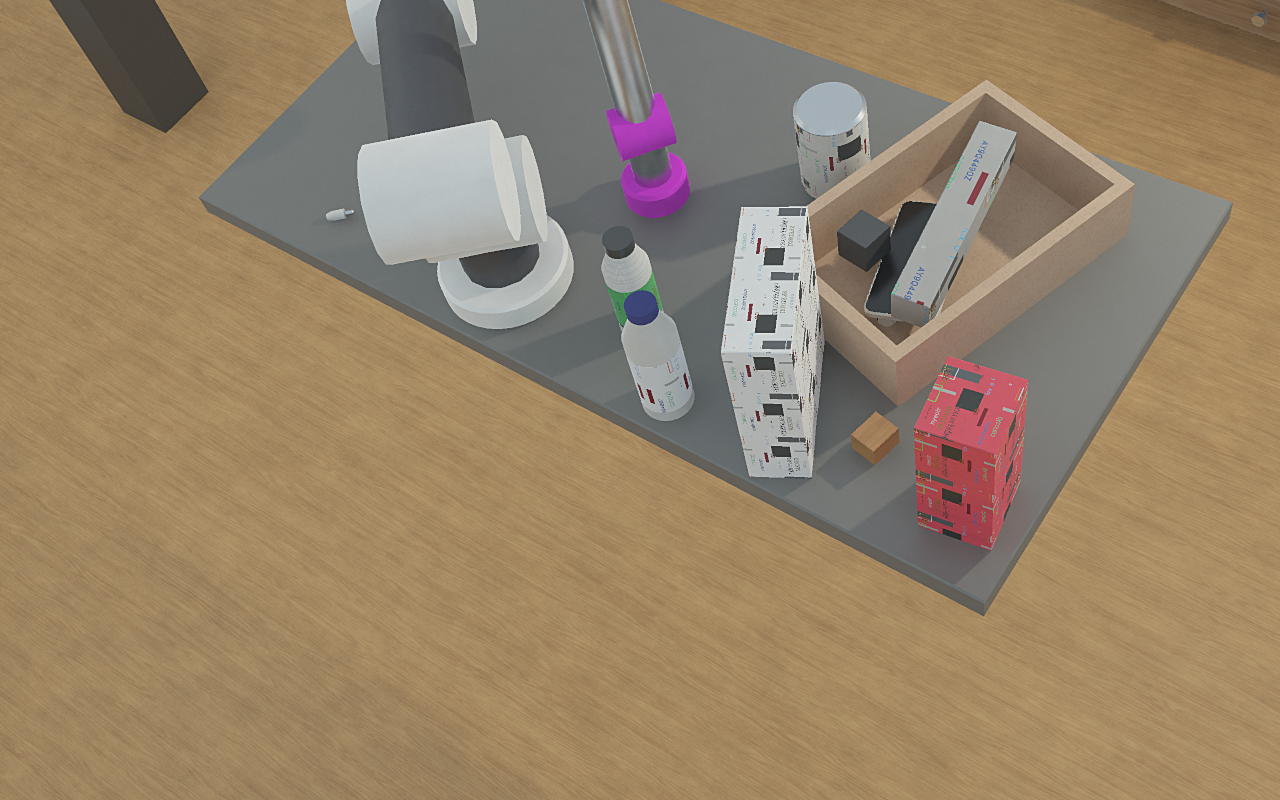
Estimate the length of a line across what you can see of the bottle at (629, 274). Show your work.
Real span ≈ 4.6 cm
Edges: (605, 282), (651, 268)
Apparent span = √((651 - 605)² + (282 - 268)²) = 48 px
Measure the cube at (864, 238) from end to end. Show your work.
Real span ≈ 5.0 cm
Edges: (845, 258), (882, 222)
Apparent span = √((882 - 845)² + (258 - 222)²) = 52 px
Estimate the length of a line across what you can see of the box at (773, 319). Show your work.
Real span ≈ 25.3 cm
Edges: (767, 476), (778, 207)
Apparent span = √((778 - 767)² + (476 - 207)²) = 269 px
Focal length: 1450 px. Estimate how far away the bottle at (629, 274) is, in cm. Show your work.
Distance = focal length × real span / apparent span = 1450 × 4.6 / 48 = 139.0 cm
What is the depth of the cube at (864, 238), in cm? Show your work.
Distance = focal length × real span / apparent span = 1450 × 5.0 / 52 = 139.4 cm
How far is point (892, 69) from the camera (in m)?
2.883
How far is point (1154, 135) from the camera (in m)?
2.673
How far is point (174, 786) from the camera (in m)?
2.308
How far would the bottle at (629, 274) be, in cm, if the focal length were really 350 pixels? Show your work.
Distance = focal length × real span / apparent span = 350 × 4.6 / 48 = 33.5 cm
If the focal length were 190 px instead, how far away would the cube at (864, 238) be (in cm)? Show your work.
Distance = focal length × real span / apparent span = 190 × 5.0 / 52 = 18.3 cm
